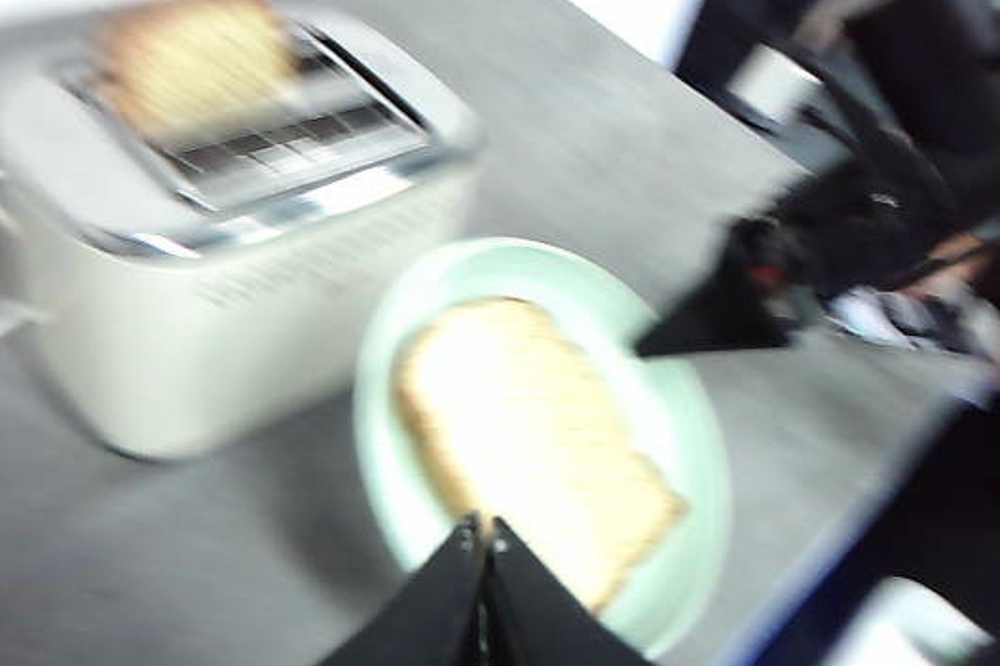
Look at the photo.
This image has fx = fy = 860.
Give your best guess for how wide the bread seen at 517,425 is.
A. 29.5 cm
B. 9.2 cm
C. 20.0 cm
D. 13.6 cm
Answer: D. 13.6 cm
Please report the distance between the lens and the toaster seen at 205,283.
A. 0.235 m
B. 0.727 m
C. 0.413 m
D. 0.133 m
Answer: C. 0.413 m
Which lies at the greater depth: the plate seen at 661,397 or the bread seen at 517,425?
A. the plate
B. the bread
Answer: A. the plate
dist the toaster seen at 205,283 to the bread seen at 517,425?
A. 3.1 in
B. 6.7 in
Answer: B. 6.7 in
